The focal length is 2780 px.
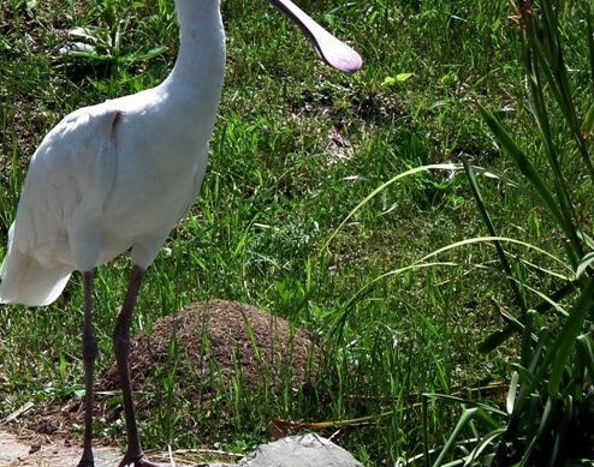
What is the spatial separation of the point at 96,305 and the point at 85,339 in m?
2.75

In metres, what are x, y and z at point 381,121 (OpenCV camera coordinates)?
(0.45, -0.59, 14.80)

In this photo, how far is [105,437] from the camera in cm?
1032

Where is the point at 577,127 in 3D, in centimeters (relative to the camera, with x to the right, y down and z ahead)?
(73, -28, 729)

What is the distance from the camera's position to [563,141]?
13.2m

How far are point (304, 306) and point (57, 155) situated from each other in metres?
2.99

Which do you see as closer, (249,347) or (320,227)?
(249,347)

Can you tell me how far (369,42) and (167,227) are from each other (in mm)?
6708

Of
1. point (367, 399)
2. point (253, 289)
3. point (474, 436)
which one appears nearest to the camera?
point (474, 436)

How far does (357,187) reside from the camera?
13555mm

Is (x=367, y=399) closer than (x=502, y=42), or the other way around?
(x=367, y=399)

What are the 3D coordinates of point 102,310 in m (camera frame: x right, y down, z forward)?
(-0.82, 0.32, 11.74)

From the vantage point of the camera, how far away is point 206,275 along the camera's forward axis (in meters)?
12.4

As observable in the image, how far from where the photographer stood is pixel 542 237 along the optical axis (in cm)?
1245

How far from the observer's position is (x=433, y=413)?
903 centimetres

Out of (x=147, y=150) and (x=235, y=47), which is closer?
(x=147, y=150)

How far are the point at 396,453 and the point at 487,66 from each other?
21.6ft

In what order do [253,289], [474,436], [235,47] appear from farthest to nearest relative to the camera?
[235,47], [253,289], [474,436]

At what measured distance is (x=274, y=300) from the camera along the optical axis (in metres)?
11.8

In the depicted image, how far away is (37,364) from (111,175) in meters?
3.08

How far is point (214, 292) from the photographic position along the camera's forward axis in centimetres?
1199

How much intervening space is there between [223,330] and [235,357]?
29cm

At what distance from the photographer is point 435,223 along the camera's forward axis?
13059 mm
